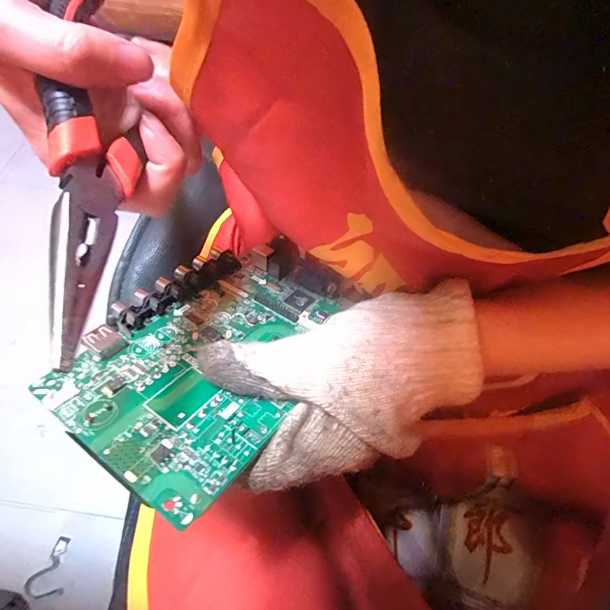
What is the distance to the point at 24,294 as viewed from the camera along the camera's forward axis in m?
1.018

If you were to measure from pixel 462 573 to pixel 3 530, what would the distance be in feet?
2.693

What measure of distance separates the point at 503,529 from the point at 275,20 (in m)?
0.296

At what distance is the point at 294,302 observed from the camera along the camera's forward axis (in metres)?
0.231

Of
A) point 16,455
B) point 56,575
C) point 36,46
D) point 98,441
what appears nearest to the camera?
point 36,46

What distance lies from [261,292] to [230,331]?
1.44 inches

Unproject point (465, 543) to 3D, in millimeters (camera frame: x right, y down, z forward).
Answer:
(102, 151, 252)

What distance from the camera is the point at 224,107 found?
0.468ft

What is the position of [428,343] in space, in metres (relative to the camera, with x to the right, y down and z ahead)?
(0.052, 0.016, 0.168)

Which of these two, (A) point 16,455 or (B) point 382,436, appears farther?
(A) point 16,455

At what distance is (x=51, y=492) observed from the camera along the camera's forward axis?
2.513ft

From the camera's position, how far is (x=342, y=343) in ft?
0.554

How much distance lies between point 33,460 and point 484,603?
0.860m

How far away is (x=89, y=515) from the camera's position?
758mm

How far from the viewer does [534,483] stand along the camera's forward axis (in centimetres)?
25.4

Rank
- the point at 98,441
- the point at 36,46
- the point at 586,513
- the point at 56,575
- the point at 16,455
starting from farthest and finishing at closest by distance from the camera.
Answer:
the point at 16,455 → the point at 56,575 → the point at 586,513 → the point at 98,441 → the point at 36,46

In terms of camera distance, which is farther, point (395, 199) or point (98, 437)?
point (98, 437)

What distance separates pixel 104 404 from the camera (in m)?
0.170

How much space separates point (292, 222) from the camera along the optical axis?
0.608 ft

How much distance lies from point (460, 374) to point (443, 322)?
2.3 centimetres

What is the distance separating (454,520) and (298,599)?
0.110 m

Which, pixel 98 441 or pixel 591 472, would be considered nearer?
pixel 98 441

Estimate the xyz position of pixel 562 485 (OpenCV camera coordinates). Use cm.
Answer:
(16.5, 11.6, 25.6)
